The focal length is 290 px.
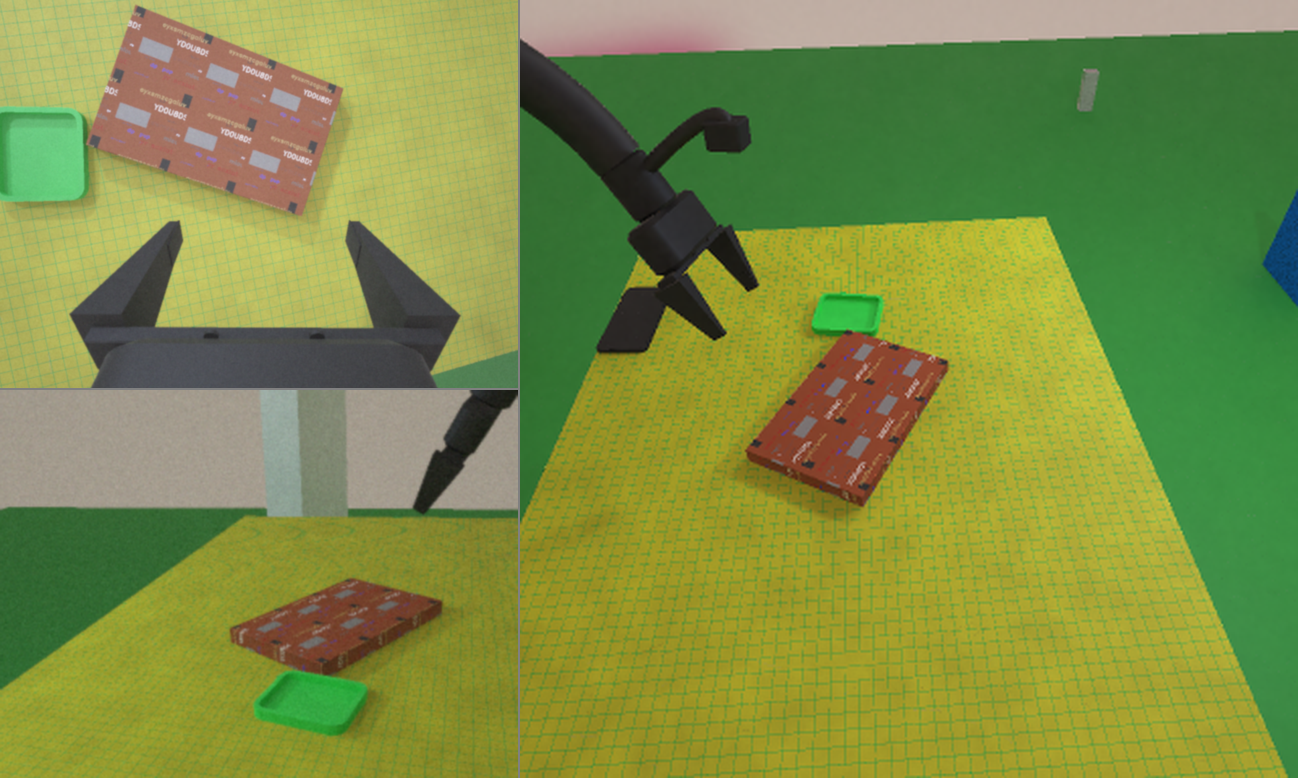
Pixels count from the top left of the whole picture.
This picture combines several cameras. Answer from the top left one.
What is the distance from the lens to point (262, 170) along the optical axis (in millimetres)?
314

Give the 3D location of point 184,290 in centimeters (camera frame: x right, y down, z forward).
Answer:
(-8.5, 10.8, 32.4)

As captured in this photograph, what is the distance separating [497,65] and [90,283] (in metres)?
0.56

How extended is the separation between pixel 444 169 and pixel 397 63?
0.481 feet

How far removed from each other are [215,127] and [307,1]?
7.49 inches

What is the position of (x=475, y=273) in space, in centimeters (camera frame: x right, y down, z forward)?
(28.0, 10.4, 36.9)

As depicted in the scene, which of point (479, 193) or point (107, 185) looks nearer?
point (107, 185)

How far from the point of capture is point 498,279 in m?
0.37

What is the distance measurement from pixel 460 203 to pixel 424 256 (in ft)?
0.27

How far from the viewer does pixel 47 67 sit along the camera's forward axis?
30.7cm

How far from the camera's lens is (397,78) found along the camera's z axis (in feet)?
1.16

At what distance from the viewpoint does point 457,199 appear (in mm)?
365

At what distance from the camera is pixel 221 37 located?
328 mm

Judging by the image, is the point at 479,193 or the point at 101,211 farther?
the point at 479,193

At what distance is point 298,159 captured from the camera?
0.32m

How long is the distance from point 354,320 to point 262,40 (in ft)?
1.15

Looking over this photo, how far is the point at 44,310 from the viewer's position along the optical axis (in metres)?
0.31

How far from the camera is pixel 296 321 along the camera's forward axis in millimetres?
340

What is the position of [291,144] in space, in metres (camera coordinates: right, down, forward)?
(0.036, -0.055, 0.318)

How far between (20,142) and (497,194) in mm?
565
